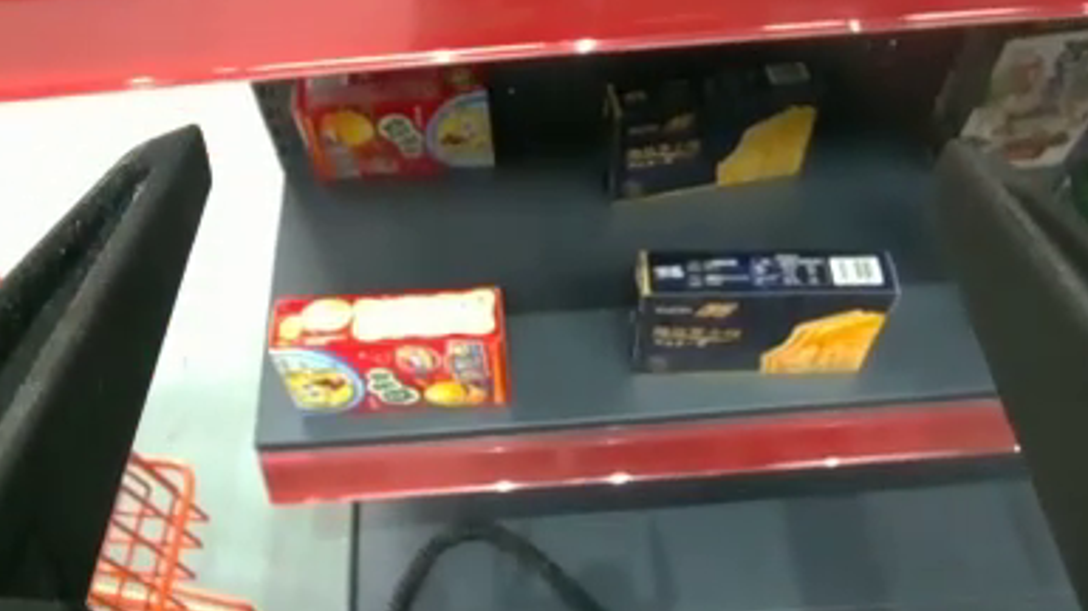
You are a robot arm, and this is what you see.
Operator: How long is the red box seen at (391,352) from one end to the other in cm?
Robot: 16.6 cm
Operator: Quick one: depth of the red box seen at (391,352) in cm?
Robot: 66.0 cm
